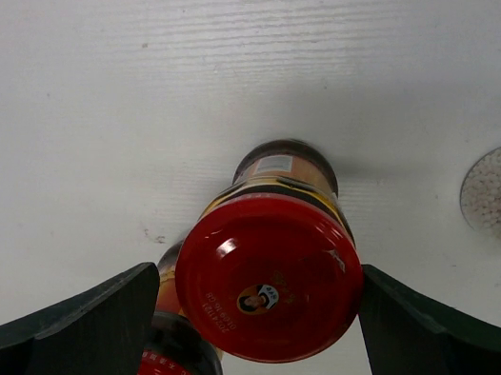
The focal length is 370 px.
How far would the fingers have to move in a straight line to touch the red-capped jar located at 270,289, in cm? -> Approx. 2.5 cm.
